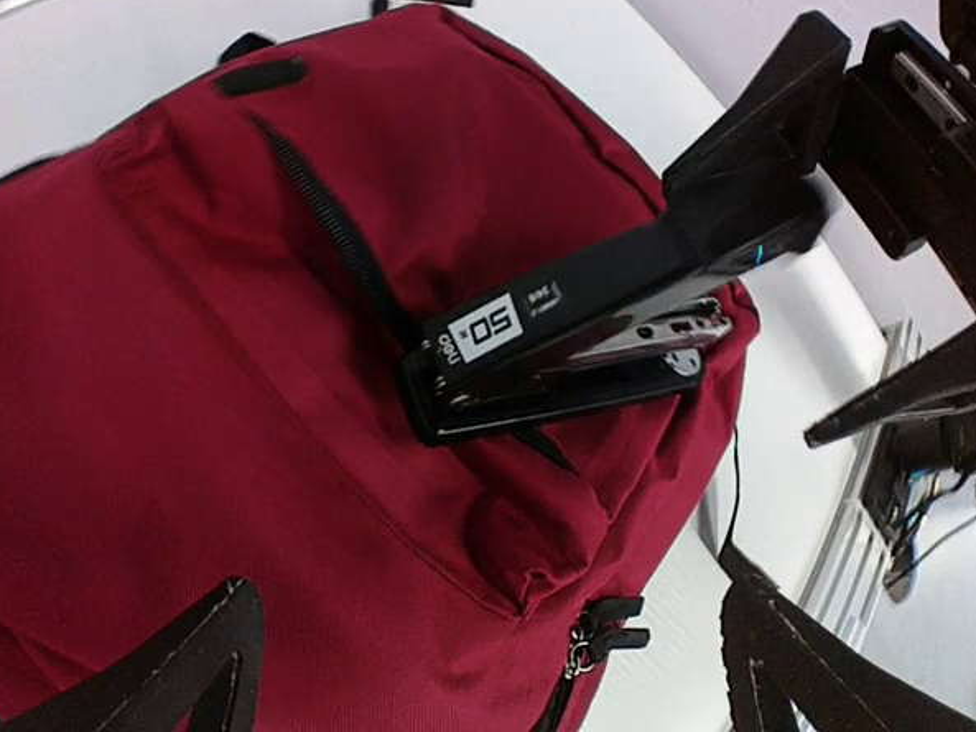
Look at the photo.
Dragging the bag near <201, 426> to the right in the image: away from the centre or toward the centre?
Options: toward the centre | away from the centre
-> toward the centre
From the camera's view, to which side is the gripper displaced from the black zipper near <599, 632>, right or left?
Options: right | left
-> left
